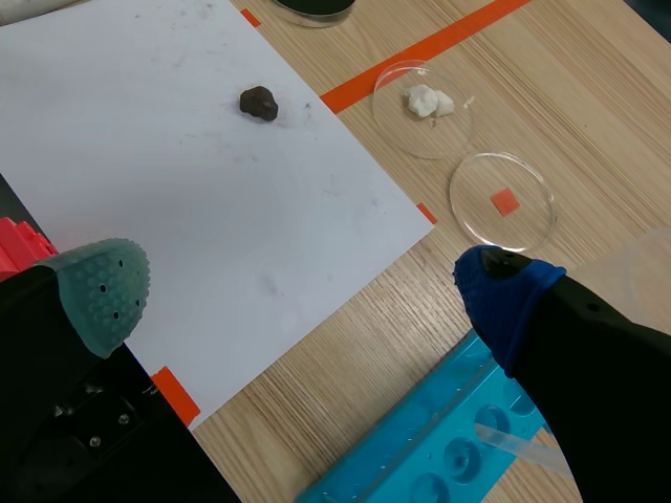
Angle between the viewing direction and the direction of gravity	22 degrees
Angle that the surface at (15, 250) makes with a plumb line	73 degrees
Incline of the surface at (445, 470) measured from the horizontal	6 degrees
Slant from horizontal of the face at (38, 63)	1 degree
